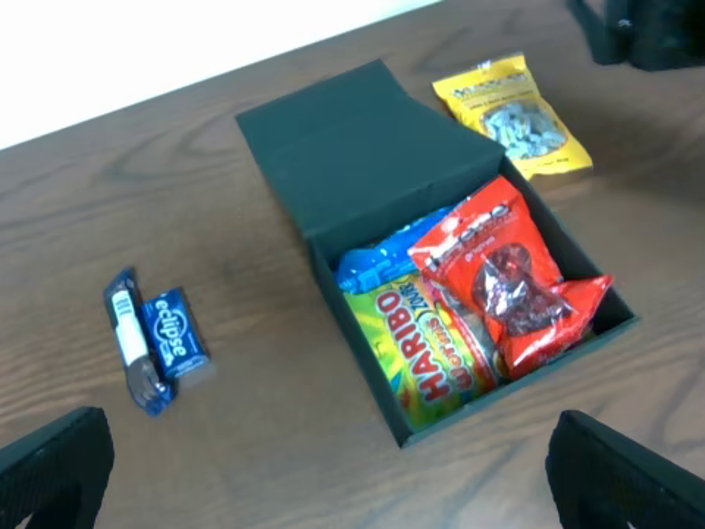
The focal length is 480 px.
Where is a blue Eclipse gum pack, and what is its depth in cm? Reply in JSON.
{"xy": [169, 321], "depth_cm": 44.4}
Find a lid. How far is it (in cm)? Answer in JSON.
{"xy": [353, 146], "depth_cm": 51.3}
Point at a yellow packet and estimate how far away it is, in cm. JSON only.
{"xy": [492, 97], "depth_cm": 53.2}
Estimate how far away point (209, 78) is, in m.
0.619
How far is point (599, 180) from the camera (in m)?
0.505
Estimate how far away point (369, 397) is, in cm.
42.3
